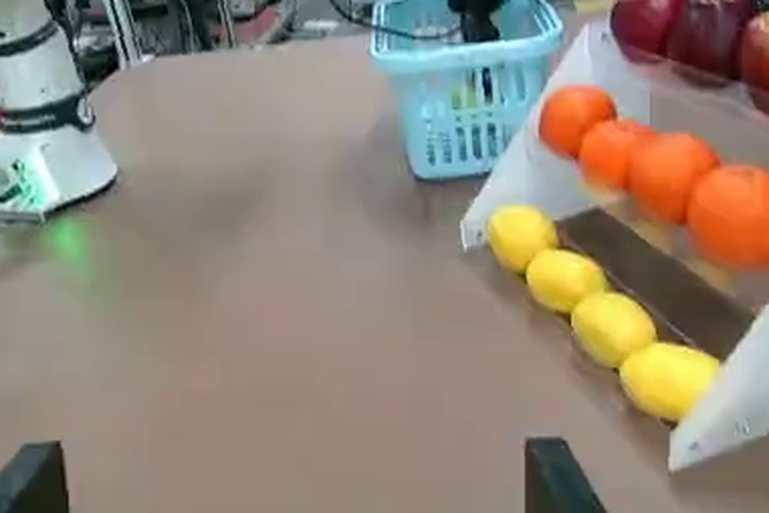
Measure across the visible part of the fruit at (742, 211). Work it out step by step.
True size ≈ 7.7 cm
Opposite edges: (742, 164), (742, 267)
Size in pixels = 267 - 164 = 103 px
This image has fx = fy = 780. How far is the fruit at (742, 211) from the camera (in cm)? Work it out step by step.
Depth = focal length * true size / size in pixels = 780 * 7.7 / 103 = 58.3 cm
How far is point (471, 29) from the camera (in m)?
0.98
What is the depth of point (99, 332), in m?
0.80
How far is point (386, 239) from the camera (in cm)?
88.2
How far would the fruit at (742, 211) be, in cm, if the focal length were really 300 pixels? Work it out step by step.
Depth = focal length * true size / size in pixels = 300 * 7.7 / 103 = 22.4 cm
